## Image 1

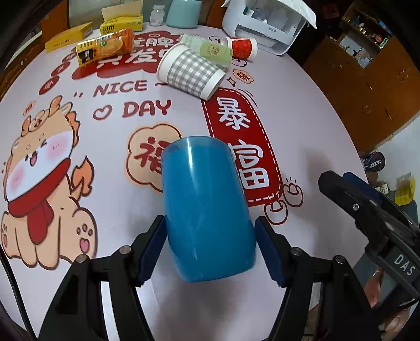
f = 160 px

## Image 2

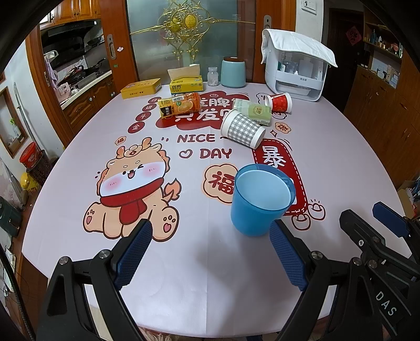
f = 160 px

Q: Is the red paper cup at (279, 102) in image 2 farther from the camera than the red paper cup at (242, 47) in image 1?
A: Yes
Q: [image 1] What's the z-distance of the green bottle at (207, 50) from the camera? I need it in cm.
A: 22.7 cm
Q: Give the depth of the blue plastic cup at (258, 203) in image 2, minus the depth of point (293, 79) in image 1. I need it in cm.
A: -23.7 cm
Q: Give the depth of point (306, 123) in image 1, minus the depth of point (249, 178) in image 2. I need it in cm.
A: 12.1 cm
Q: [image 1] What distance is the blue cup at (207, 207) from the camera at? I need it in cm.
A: 9.9 cm
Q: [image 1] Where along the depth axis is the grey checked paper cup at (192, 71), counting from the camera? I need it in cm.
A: 18.3 cm
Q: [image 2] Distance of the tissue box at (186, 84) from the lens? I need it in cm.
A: 56.4 cm
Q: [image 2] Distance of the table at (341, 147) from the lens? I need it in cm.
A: 37.5 cm
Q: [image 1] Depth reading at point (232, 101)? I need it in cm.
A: 25.4 cm
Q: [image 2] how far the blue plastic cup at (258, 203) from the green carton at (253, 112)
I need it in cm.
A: 30.7 cm
